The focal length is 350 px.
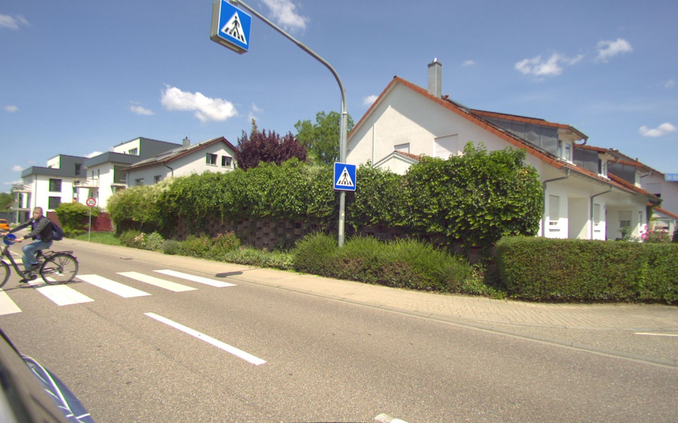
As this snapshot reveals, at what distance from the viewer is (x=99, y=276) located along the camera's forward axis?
9493mm

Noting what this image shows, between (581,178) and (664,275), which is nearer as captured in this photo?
(664,275)

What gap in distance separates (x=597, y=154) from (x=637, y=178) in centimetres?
668

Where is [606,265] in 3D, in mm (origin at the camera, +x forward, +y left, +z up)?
(6750, -5221, -1035)

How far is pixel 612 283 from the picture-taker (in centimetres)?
684

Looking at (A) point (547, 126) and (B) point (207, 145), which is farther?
(B) point (207, 145)

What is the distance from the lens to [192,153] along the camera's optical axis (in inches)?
1452

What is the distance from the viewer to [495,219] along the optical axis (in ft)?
25.7

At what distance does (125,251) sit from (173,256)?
4.25 meters

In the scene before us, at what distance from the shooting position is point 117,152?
62.2m

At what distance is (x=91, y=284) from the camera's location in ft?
26.5

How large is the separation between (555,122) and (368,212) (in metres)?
8.80

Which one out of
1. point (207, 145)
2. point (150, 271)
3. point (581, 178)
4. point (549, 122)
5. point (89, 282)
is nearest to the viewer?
point (89, 282)

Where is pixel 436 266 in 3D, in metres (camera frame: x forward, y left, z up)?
(8.06, -2.36, -1.24)

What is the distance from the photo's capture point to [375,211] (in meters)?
9.89

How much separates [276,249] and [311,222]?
2148mm

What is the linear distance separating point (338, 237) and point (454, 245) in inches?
135

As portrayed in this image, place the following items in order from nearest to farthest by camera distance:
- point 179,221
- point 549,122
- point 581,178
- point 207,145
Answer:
point 549,122, point 581,178, point 179,221, point 207,145

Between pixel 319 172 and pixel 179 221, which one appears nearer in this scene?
pixel 319 172

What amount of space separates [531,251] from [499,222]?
113 centimetres

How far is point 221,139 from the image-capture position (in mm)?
38768

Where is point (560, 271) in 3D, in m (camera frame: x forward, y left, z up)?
(6.74, -4.33, -1.14)

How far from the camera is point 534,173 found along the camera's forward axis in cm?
784
